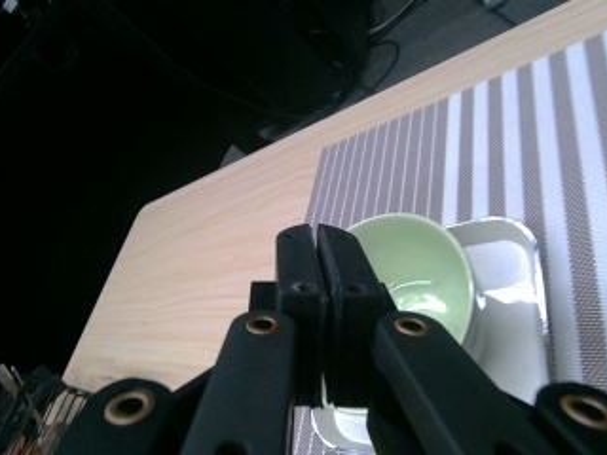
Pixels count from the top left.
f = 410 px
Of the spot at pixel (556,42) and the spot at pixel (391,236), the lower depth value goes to the spot at pixel (391,236).
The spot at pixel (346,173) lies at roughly 0.43 m from the camera.
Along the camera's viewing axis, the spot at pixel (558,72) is 0.32 m out.
